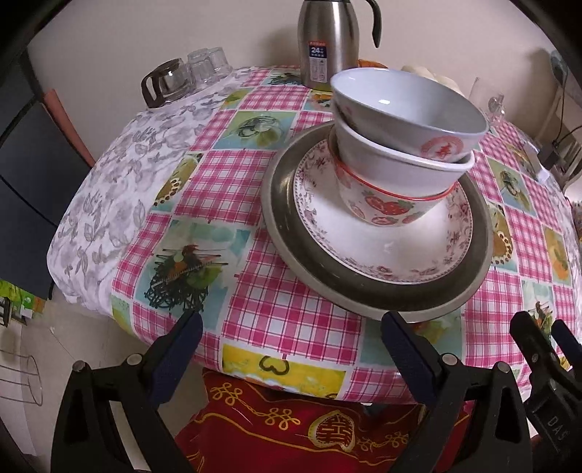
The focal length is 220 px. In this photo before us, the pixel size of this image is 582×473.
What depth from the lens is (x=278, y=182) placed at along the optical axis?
19.3 centimetres

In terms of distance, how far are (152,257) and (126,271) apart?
4.4 centimetres

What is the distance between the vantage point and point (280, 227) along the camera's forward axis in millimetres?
173

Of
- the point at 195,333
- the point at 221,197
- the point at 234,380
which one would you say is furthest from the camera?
the point at 221,197

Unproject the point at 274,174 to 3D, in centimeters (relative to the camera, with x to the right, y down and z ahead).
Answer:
(-1.5, -6.9, 19.7)

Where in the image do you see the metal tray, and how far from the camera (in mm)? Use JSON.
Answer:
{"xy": [284, 233], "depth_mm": 170}

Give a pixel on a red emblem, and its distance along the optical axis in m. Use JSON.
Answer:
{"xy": [442, 147], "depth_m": 0.088}

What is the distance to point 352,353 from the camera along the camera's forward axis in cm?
17.4

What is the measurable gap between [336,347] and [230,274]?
12.3 centimetres

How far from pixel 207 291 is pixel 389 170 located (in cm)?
19.1

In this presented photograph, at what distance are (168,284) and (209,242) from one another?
67 millimetres

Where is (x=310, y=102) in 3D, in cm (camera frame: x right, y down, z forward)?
(3.9, -27.6, 35.1)

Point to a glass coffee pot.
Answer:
(164, 82)

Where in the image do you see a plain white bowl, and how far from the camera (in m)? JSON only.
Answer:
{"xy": [393, 164], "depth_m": 0.111}

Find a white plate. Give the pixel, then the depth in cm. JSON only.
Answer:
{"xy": [364, 233], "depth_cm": 19.1}

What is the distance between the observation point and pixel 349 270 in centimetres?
15.3

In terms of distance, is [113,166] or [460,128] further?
[113,166]

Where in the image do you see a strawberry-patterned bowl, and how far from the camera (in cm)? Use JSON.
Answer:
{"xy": [386, 209], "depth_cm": 15.1}

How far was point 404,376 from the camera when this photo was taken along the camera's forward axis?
7.7 centimetres

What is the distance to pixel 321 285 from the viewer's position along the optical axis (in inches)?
5.84

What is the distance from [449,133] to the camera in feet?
0.254

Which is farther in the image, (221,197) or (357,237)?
(221,197)

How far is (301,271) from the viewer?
6.09 inches
